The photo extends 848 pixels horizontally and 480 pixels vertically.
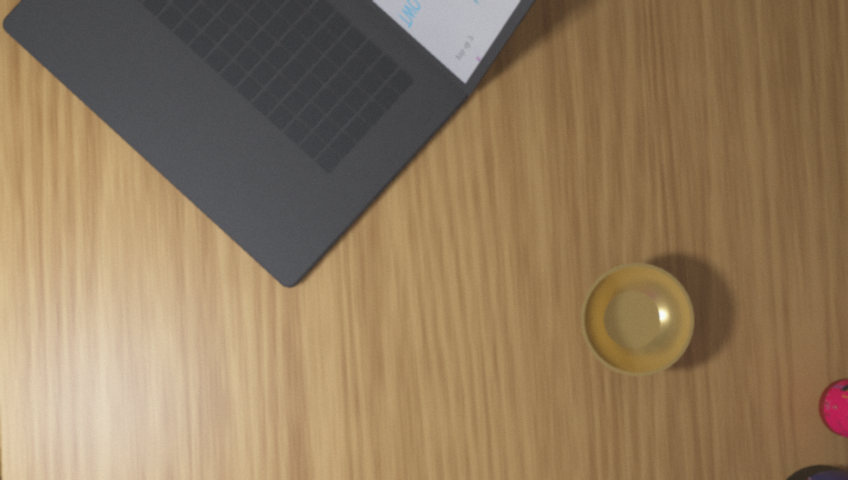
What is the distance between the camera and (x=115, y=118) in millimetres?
1072

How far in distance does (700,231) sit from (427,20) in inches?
11.94

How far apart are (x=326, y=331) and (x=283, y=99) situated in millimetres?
208

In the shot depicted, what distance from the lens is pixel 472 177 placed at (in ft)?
3.538

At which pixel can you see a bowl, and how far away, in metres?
[637,319], 1.065 metres

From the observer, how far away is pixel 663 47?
3.560ft

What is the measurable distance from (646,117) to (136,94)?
17.81 inches

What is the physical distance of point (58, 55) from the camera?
3.530 ft

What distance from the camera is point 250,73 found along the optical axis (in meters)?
1.074

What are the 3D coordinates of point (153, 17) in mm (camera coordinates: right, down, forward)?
(-240, -197, 1078)

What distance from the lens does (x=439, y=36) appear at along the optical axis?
1.044 m

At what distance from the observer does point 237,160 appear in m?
1.069

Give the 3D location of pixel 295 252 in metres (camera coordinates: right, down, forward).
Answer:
(-0.112, 0.011, 1.063)

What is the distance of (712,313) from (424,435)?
275mm

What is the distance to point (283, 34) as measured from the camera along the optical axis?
42.36 inches
